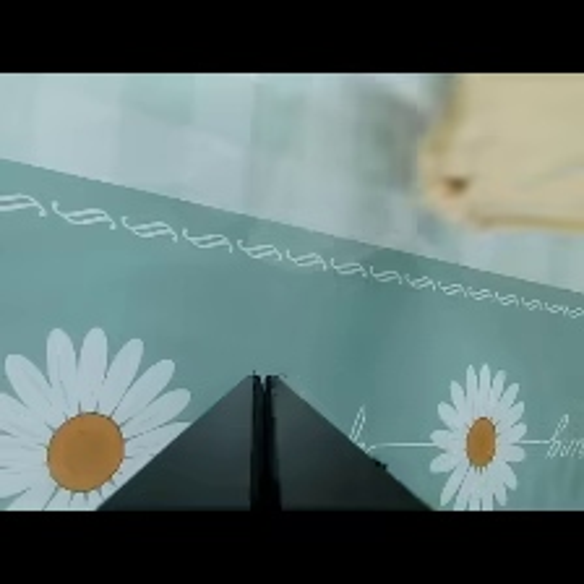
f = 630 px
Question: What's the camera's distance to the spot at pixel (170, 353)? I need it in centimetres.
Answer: I'd estimate 32.7 centimetres.

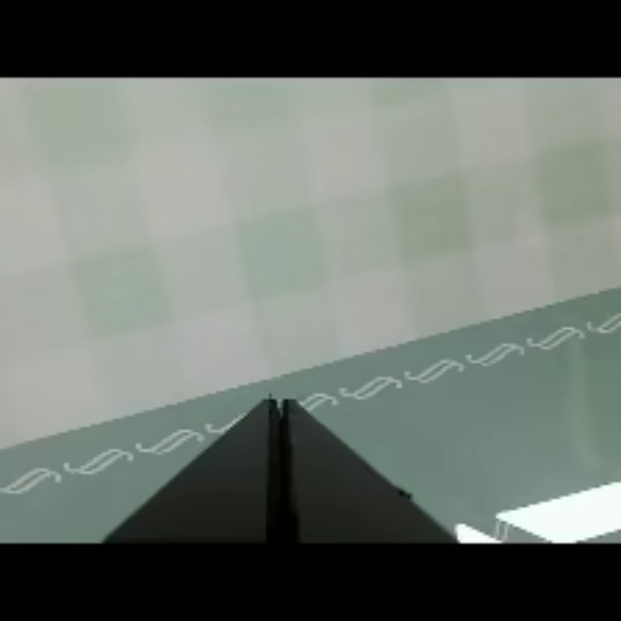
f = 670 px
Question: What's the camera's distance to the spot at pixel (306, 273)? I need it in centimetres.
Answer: I'd estimate 32.0 centimetres.

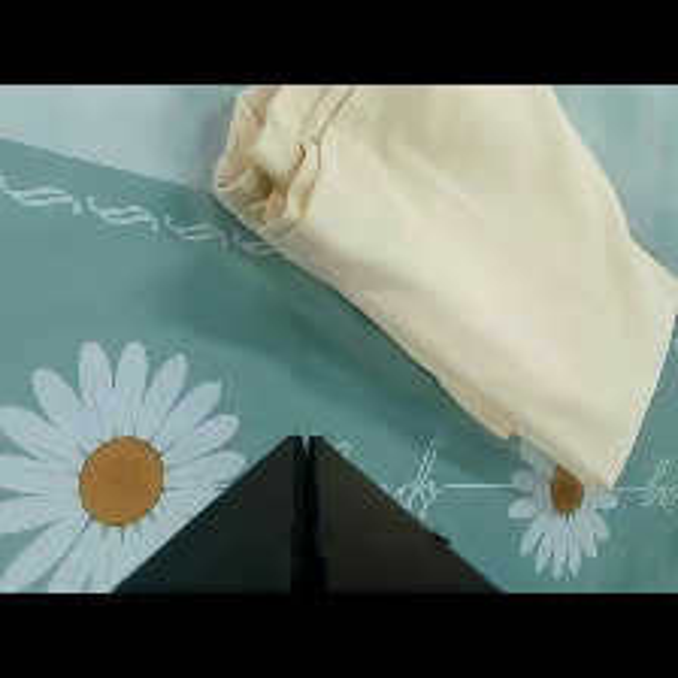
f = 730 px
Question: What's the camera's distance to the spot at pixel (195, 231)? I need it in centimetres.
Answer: I'd estimate 32.5 centimetres.

